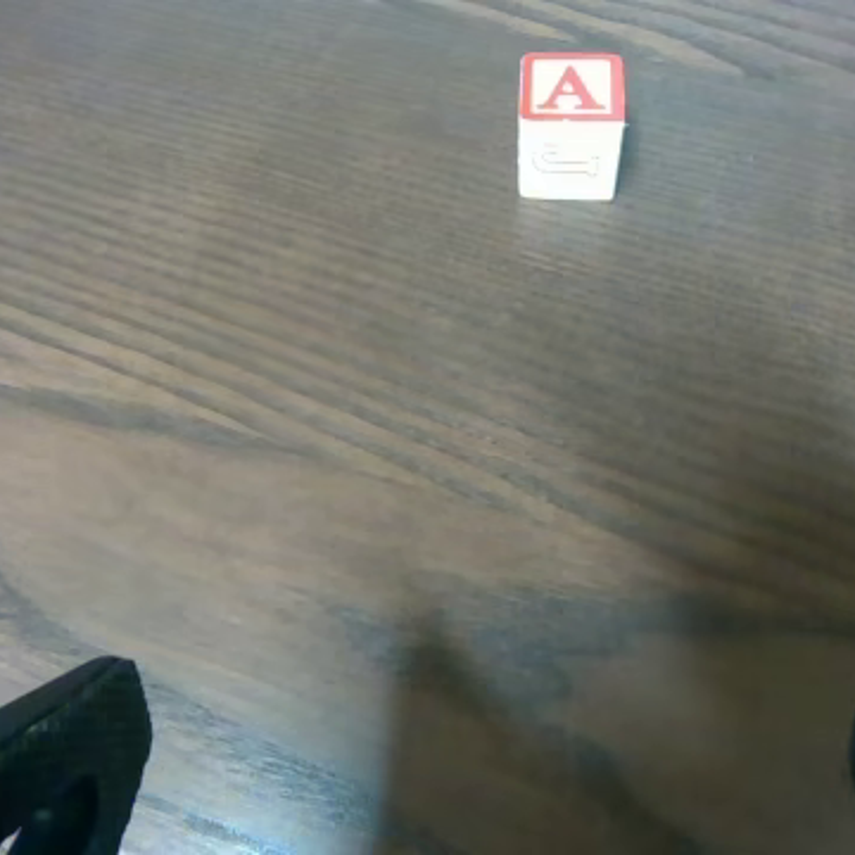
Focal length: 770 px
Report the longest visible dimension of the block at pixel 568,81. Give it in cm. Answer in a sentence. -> Based on the photo, the length of the block at pixel 568,81 is estimated at 4.1 centimeters.
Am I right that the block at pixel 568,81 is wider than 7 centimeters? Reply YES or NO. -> NO
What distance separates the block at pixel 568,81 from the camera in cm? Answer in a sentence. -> The distance from the camera to the block at pixel 568,81 is 22.2 centimeters.
